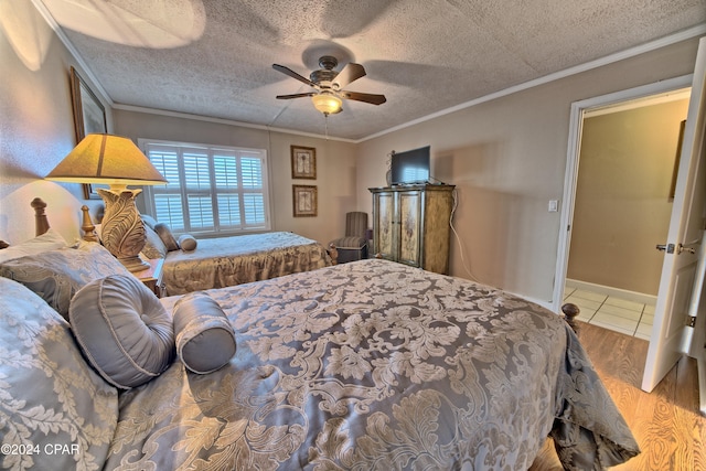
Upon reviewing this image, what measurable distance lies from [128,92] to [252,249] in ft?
7.40

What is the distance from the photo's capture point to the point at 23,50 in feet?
4.62

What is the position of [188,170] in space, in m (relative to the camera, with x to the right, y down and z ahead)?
(-2.40, -0.95, 3.79)

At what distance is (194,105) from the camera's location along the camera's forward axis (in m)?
3.32

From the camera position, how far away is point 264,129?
4.27 m

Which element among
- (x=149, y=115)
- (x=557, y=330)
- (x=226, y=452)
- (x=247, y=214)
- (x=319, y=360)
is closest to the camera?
(x=226, y=452)

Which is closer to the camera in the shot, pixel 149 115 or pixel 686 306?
pixel 686 306

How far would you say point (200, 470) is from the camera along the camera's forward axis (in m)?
0.52

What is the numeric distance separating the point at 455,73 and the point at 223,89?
2.43 m

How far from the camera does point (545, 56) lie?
2.23m

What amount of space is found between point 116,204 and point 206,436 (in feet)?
5.57

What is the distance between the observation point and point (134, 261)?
1737 mm

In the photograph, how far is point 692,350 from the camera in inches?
80.4

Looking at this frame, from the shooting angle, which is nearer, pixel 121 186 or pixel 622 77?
pixel 121 186

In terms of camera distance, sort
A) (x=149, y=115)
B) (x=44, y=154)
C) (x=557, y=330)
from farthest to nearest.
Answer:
(x=149, y=115)
(x=44, y=154)
(x=557, y=330)

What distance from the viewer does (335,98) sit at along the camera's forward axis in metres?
2.32

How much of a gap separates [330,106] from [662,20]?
2.39 m

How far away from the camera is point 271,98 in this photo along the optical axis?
3.11 m

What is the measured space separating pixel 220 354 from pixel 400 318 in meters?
0.73

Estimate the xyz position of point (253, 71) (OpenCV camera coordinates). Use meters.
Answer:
(-0.93, -1.54, 2.44)

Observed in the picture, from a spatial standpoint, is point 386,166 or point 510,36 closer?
point 510,36

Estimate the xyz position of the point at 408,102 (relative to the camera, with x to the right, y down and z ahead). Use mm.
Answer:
(694, -1663, 3254)

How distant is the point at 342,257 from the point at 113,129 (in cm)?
356
